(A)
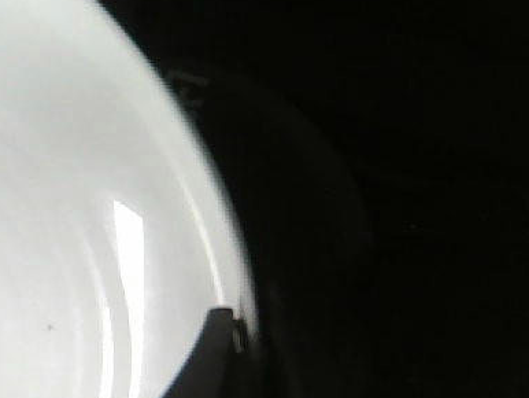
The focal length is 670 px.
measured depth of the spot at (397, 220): 17 cm.
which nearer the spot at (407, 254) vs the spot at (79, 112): The spot at (79, 112).
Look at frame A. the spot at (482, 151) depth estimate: 17 cm.
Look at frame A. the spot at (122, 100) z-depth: 14 cm.
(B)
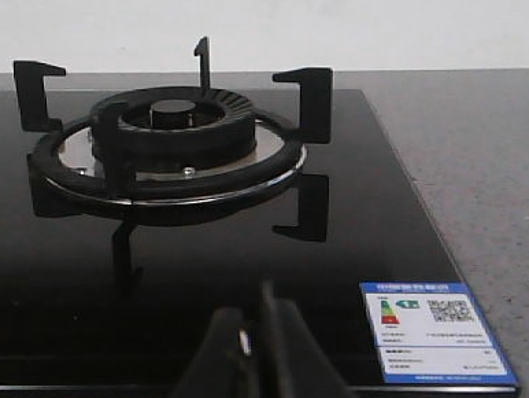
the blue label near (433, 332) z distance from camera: 27 cm.
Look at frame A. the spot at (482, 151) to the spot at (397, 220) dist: 3 cm.
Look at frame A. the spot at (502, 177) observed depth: 17 cm.
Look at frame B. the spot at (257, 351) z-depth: 10 cm.
